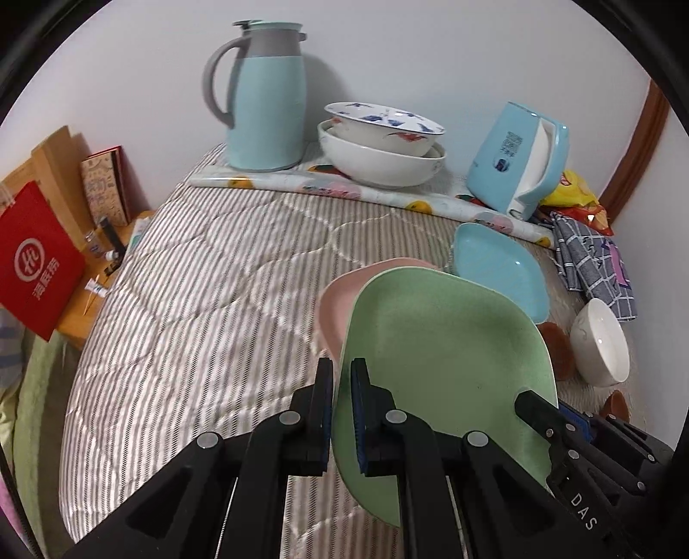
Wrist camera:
Prompt: Measure point [287, 217] to point [512, 297], straight line. [centimetres]
Response: Approx. 29.9 centimeters

Prompt: Measure point [383, 115] to point [417, 228], straight line. [centimetres]
Response: Approx. 24.0 centimeters

Prompt: Measure point [429, 177] to point [170, 122], straight line. [centimetres]
Response: Approx. 52.6 centimeters

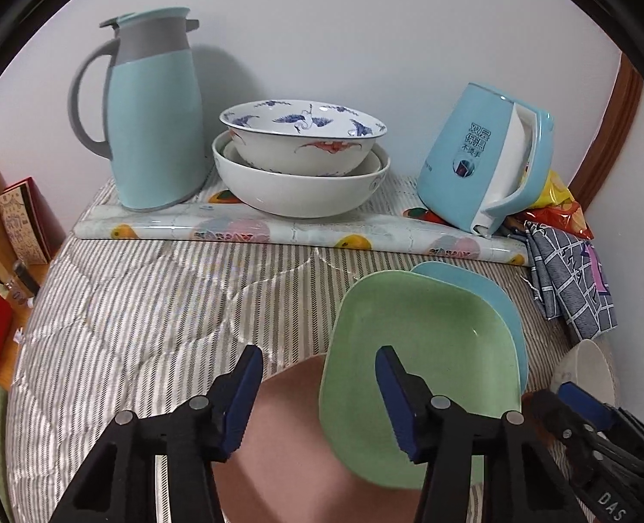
Prompt: Measure point [290, 412] to point [214, 217], straight line. [centimetres]
Response: Approx. 19.6 centimeters

Prompt: Measure point [269, 321] to point [409, 150], straight line. [centimetres]
Response: Approx. 35.4 centimeters

Prompt: Measure point [137, 109] to point [389, 220], straight line. [centimetres]
Response: Approx. 30.2 centimeters

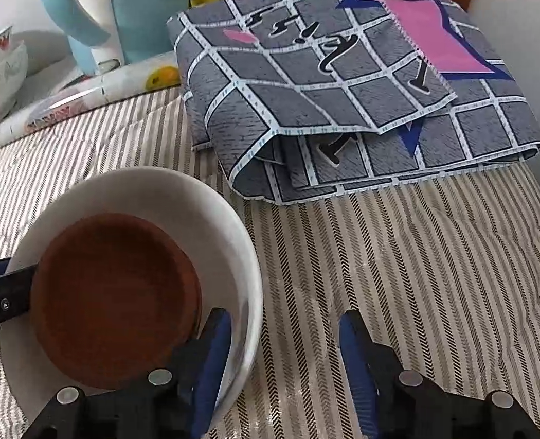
Prompt: Measure point [168, 291] to point [182, 346], straight line. [centimetres]
Response: Approx. 3.9 centimeters

Prompt: Measure point [51, 326] to point [397, 397], straight line. [centimetres]
Response: Approx. 12.6 centimeters

Prompt: Measure point [102, 334] to point [416, 239], straight line. [centimetres]
Response: Approx. 17.1 centimeters

